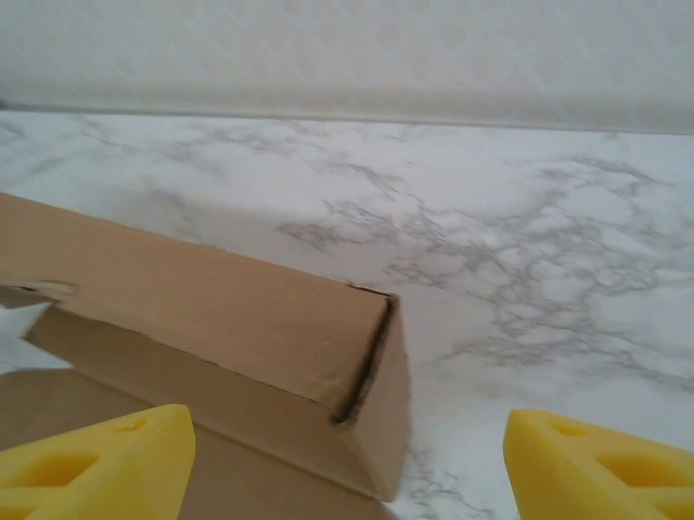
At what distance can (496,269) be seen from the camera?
348mm

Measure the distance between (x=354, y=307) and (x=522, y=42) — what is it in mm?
363

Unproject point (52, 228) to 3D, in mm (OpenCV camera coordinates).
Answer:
(-155, -19, 223)

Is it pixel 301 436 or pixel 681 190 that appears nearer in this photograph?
pixel 301 436

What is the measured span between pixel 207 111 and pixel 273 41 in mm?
144

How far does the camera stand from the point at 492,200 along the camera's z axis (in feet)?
1.285

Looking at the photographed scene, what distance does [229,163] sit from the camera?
48.1 centimetres

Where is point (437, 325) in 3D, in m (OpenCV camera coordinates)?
(0.069, 0.047, 0.325)

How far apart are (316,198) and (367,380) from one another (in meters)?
0.293

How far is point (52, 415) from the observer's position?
32.6cm

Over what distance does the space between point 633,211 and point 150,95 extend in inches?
23.31

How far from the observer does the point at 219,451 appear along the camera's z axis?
11.48 inches

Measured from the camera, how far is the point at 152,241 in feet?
0.672

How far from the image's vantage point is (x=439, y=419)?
284mm

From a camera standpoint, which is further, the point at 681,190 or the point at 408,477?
the point at 681,190

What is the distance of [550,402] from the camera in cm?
28.1

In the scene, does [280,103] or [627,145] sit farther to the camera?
[280,103]
